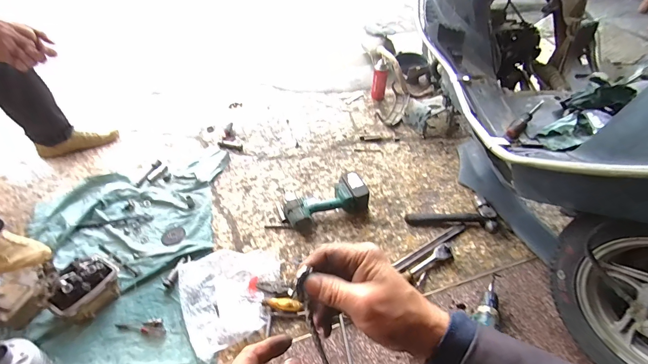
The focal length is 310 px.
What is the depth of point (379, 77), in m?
1.332
